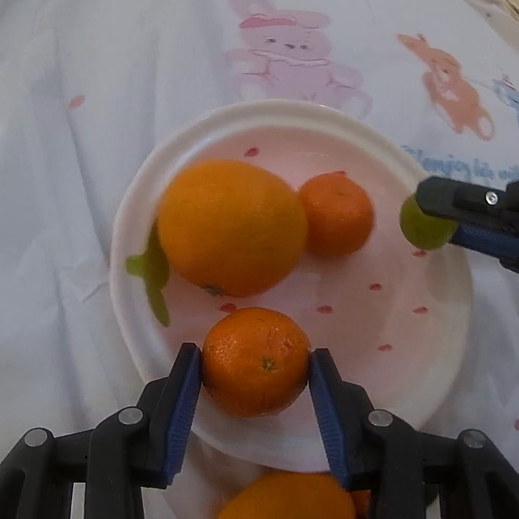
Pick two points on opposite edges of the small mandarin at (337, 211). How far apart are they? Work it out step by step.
True size ≈ 4.4 cm
Edges: (331, 172), (345, 256)
Size in the image = √((345 − 331)² + (256 − 172)²) = 85 px
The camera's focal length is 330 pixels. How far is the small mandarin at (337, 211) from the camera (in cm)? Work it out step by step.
Depth = focal length × true size ÷ size in the image = 330 × 4.4 ÷ 85 = 17.1 cm
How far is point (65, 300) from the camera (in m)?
0.130
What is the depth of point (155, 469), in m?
0.062
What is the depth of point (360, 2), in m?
0.251
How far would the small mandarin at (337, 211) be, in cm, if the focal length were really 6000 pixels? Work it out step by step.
Depth = focal length × true size ÷ size in the image = 6000 × 4.4 ÷ 85 = 310.6 cm
